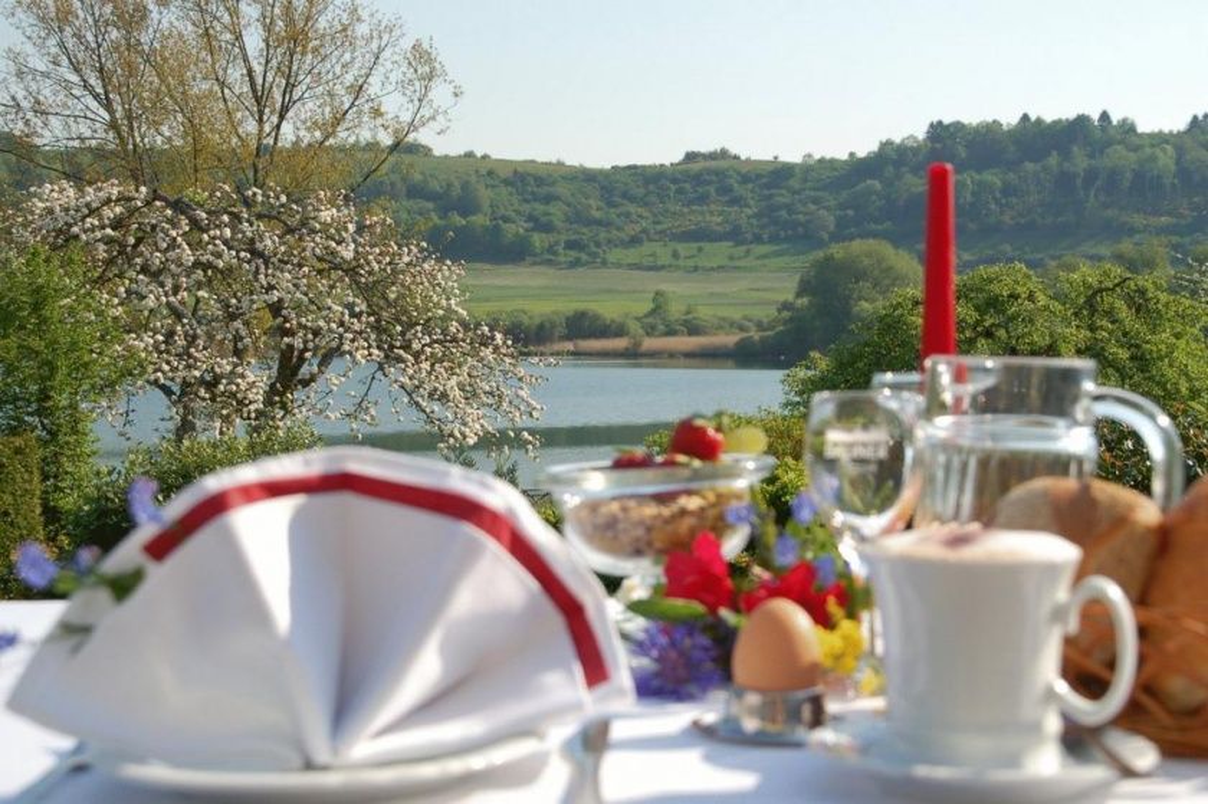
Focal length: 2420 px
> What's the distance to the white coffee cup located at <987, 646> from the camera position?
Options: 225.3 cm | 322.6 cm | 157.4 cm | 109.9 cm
109.9 cm
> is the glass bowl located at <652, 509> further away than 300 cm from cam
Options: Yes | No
No
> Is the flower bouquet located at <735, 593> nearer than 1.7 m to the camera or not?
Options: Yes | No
Yes
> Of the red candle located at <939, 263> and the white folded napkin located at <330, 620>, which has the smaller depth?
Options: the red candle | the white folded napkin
the white folded napkin
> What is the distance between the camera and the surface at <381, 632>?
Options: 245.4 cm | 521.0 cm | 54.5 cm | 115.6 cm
115.6 cm
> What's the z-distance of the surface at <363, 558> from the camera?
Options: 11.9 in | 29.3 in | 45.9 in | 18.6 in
45.9 in
